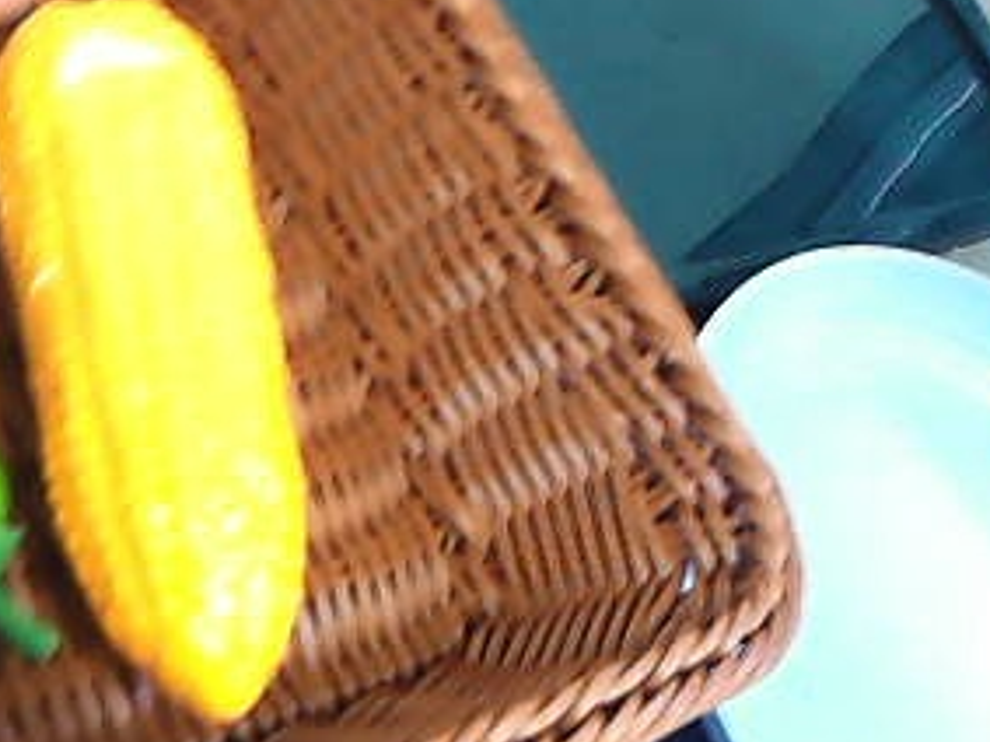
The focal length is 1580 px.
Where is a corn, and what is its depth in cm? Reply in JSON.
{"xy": [113, 106], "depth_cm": 28.3}
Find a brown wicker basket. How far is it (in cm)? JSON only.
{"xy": [554, 568], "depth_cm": 32.3}
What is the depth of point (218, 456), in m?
0.26
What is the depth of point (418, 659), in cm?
32.0
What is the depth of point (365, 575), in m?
0.32
